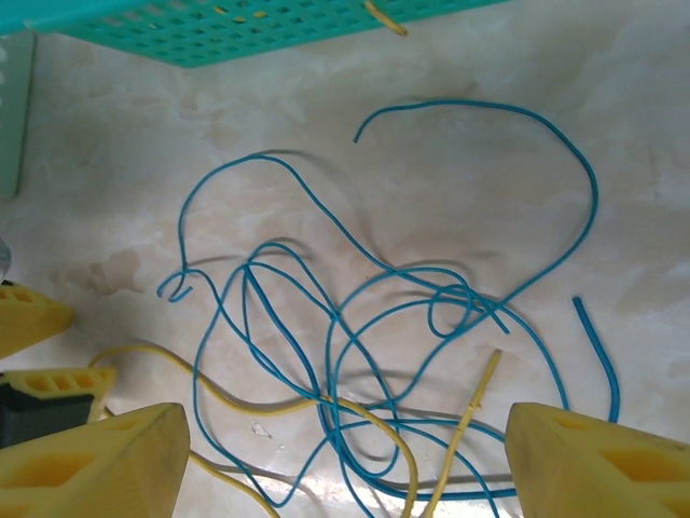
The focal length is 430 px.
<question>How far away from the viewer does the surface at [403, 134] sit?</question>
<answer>It's 0.201 m away.</answer>
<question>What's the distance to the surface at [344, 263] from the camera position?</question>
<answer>Roughly 0.207 m from the viewpoint.</answer>
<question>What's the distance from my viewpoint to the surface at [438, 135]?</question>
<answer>Around 0.196 m.</answer>
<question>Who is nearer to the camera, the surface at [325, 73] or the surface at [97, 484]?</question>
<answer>Should be the surface at [97, 484].</answer>
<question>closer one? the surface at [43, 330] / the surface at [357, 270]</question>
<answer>The surface at [357, 270] is nearer the lens.</answer>
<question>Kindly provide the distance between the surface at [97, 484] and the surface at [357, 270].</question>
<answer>About 0.152 m, straight-line.</answer>
